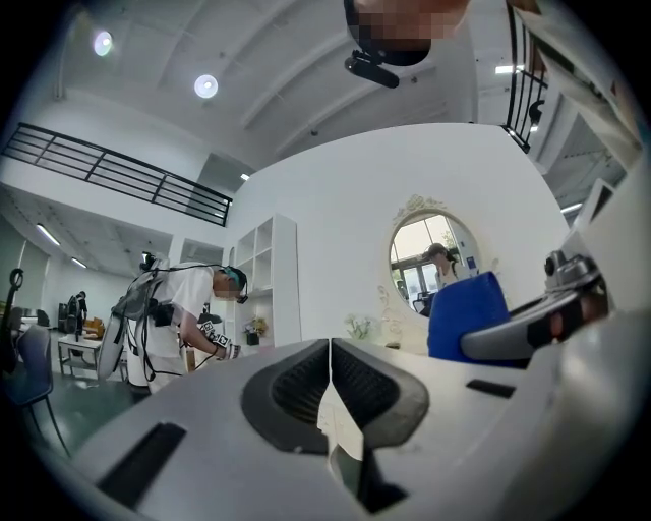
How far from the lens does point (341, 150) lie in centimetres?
128.0

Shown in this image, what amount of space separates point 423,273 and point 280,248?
1034mm

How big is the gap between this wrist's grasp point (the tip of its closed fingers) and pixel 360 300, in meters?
0.83

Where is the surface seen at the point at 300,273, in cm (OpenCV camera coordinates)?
(-21.9, 10.3, 127.5)

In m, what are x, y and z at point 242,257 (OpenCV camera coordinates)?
(-0.941, -0.035, 1.593)

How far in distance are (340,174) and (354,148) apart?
30.3 cm

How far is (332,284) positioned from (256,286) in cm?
67.0

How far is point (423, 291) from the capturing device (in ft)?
2.28

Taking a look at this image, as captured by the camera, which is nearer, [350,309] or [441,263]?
[441,263]

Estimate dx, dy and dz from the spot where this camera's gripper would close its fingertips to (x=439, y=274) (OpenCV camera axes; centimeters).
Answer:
(56.1, 1.3, 55.6)

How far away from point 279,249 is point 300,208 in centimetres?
51.2

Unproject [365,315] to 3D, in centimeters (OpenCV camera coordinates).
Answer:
(20.5, 28.9, 76.5)

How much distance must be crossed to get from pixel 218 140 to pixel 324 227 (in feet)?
14.62

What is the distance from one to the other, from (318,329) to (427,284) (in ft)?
2.52

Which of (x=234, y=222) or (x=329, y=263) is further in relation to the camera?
(x=234, y=222)

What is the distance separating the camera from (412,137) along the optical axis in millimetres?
858

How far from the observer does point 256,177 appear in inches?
99.32

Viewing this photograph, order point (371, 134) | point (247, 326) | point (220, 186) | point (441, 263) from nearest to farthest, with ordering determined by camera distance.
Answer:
point (441, 263) < point (371, 134) < point (247, 326) < point (220, 186)

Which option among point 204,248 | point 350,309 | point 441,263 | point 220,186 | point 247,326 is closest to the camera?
point 441,263

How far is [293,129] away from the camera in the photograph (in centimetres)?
367.0

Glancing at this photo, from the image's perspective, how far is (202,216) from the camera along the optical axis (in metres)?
2.71

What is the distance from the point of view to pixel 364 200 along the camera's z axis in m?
1.01

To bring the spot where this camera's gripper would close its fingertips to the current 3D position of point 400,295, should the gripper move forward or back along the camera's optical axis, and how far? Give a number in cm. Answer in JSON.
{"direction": "forward", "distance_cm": 63.8}

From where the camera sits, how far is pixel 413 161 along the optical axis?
2.713ft

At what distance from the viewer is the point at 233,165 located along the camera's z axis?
3.59 metres

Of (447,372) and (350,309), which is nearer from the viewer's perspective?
(447,372)

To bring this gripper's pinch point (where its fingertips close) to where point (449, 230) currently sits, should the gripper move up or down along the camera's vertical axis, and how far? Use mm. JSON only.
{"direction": "up", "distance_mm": 214}
